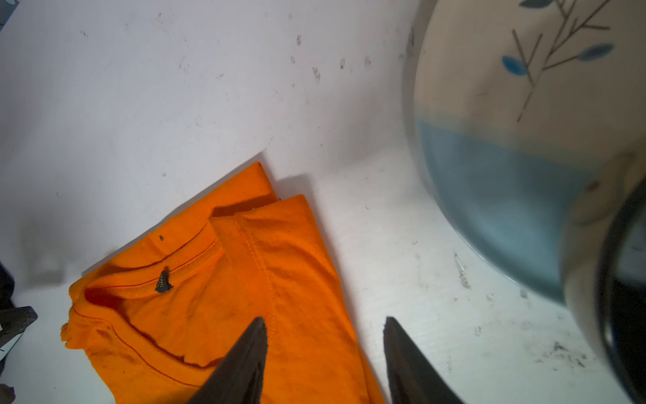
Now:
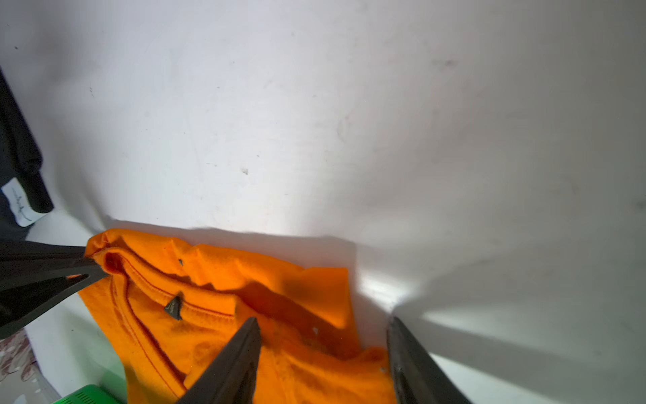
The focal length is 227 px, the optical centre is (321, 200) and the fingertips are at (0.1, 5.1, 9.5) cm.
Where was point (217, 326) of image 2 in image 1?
[199, 266]
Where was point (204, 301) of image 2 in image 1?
[184, 256]
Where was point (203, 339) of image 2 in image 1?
[192, 290]
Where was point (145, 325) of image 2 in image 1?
[142, 329]
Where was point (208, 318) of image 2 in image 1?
[190, 266]
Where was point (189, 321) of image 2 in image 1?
[177, 281]
